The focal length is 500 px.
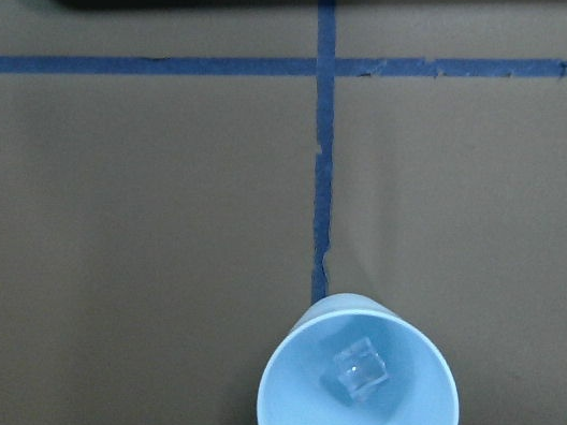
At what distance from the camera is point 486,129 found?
26.1 cm

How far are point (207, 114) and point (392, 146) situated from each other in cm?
10.3

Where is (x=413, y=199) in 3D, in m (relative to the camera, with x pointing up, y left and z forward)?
(0.007, -0.071, 0.266)

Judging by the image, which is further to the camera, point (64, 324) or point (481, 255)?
point (64, 324)

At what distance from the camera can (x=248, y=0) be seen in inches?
10.60

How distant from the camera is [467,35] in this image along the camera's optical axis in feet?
0.85

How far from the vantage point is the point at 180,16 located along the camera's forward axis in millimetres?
273

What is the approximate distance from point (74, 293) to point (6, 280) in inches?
1.58

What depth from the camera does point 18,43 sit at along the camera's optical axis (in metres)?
0.28

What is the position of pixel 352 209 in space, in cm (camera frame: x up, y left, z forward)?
(0.1, -3.8, 26.9)

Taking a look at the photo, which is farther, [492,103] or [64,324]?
[64,324]

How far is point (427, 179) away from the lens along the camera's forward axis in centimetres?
26.5

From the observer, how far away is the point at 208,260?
0.912 ft

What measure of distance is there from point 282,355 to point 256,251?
8.1 centimetres

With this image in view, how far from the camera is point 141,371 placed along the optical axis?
28.4 centimetres

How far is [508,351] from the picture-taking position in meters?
0.27

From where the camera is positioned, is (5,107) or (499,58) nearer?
(499,58)

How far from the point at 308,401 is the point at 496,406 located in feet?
0.34

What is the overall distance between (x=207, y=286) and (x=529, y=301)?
17.5cm

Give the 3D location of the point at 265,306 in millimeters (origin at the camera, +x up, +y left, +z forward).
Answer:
(-52, 10, 276)

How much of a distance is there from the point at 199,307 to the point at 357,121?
0.13 m
